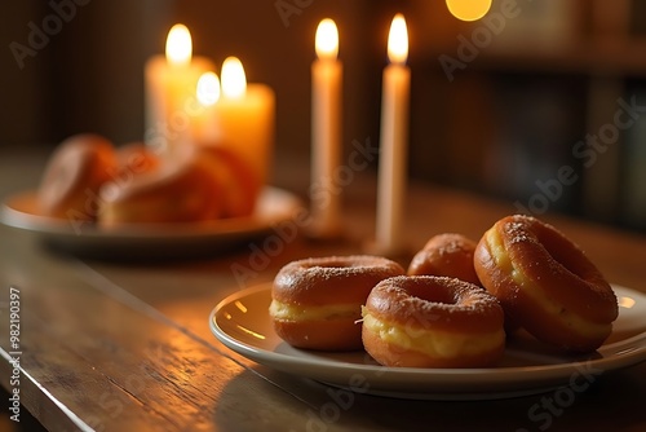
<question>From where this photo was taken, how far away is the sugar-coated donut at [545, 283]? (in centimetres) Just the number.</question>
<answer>82.7</answer>
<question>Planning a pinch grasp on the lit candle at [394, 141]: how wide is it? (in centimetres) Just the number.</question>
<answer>2.0</answer>
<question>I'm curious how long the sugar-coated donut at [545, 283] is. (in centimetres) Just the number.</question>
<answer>8.6</answer>
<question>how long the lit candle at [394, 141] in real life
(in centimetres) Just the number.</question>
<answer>18.7</answer>
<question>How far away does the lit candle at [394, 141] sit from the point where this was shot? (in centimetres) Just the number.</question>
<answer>122.1</answer>
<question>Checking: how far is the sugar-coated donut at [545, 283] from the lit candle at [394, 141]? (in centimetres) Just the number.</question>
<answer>41.0</answer>
